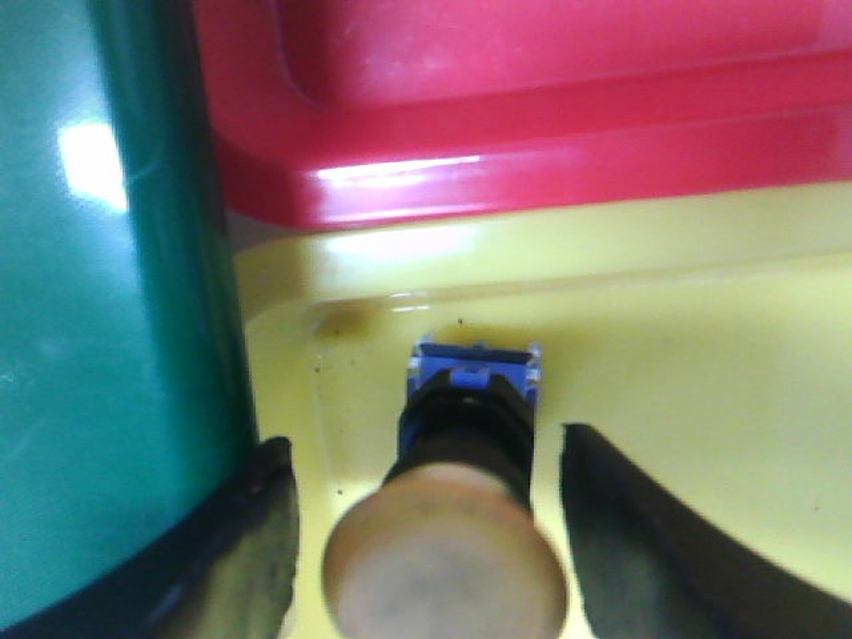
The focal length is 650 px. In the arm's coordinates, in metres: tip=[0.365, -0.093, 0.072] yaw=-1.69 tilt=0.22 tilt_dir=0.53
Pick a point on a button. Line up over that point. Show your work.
Button: pixel (459, 533)
Where the gripper would land: (438, 484)
Gap right in the image ≈ 0.005 m
Gap up in the image ≈ 0.002 m
Image right, in the arm's axes = (cos(yaw), sin(yaw)) = (cos(-1.69), sin(-1.69)) = (-0.119, -0.993)
Image up, in the arm's axes = (-sin(yaw), cos(yaw)) = (0.993, -0.119)
Move = gap right × image right + gap up × image up = 0.005 × (-0.119, -0.993) + 0.002 × (0.993, -0.119) = (0.001, -0.005) m
Goal = tip + move = (0.365, -0.093) + (0.001, -0.005) = (0.366, -0.098) m
Distance to move = √(0.001² + (-0.005)²) = 0.005 m
Lined up already (within 0.02 m)? 0.005 < 0.02, so yes
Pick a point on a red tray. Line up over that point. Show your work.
Red tray: pixel (533, 120)
Where the gripper would land: (438, 484)
Gap right in the image ≈ 0.016 m
Gap up in the image ≈ 0.064 m
Image right, in the arm's axes = (cos(yaw), sin(yaw)) = (cos(-1.69), sin(-1.69)) = (-0.119, -0.993)
Image up, in the arm's axes = (-sin(yaw), cos(yaw)) = (0.993, -0.119)
Move = gap right × image right + gap up × image up = 0.016 × (-0.119, -0.993) + 0.064 × (0.993, -0.119) = (0.062, -0.024) m
Goal = tip + move = (0.365, -0.093) + (0.062, -0.024) = (0.427, -0.117) m
Distance to move = √(0.062² + (-0.024)²) = 0.066 m
Lined up already (within 0.02 m)? 0.066 ≥ 0.02, so no
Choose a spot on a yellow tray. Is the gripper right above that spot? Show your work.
Yellow tray: pixel (692, 361)
Where the gripper would land: (438, 484)
Gap right in the image ≈ 0.057 m
Gap up in the image ≈ 0.006 m
Image right, in the arm's axes = (cos(yaw), sin(yaw)) = (cos(-1.69), sin(-1.69)) = (-0.119, -0.993)
Image up, in the arm's axes = (-sin(yaw), cos(yaw)) = (0.993, -0.119)
Move = gap right × image right + gap up × image up = 0.057 × (-0.119, -0.993) + 0.006 × (0.993, -0.119) = (-0.001, -0.057) m
Goal = tip + move = (0.365, -0.093) + (-0.001, -0.057) = (0.364, -0.150) m
Distance to move = √((-0.001)² + (-0.057)²) = 0.057 m
Lined up (within 0.02 m)? 0.057 ≥ 0.02, so no
